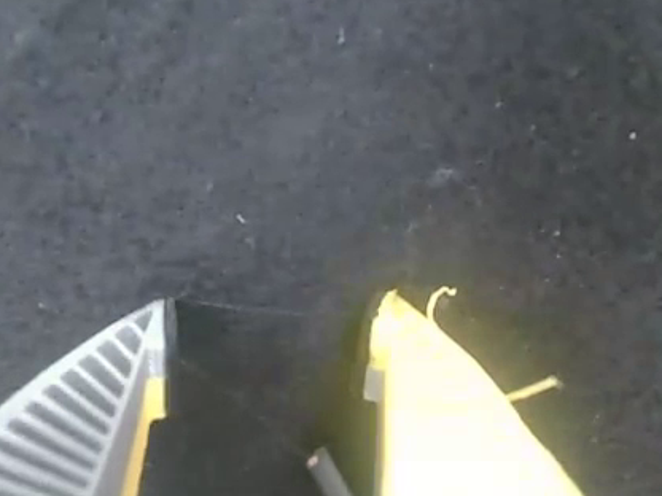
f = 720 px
Question: what is distance of the spot at pixel (358, 482) to the camera
a: 5.1 inches
b: 3.3 inches
Answer: a

Question: what is distance of the spot at pixel (656, 43) to the camera
a: 4.6 inches
b: 2.5 inches
c: 1.4 inches
Answer: a

Question: what is distance of the spot at pixel (468, 72) to the camera
a: 4.4 inches
b: 7.9 inches
c: 2.4 inches
Answer: a

Question: what is distance of the spot at pixel (599, 217) to the camera
a: 8.3 inches
b: 2.8 inches
c: 4.8 inches
Answer: c

Question: what is distance of the spot at pixel (487, 120) to the camera
a: 4.5 inches
b: 6.3 inches
Answer: a

Question: what is distance of the spot at pixel (164, 485) to the camera
a: 3.0 inches
b: 7.8 inches
c: 4.8 inches
d: 12.6 inches
Answer: c

Question: What is the distance between the camera and the spot at pixel (381, 339)?
a: 4.5 inches
b: 7.8 inches
Answer: a

Question: How far from the spot at pixel (468, 72) is the spot at pixel (164, 485)?
a: 3.3 inches
b: 5.3 inches
Answer: a

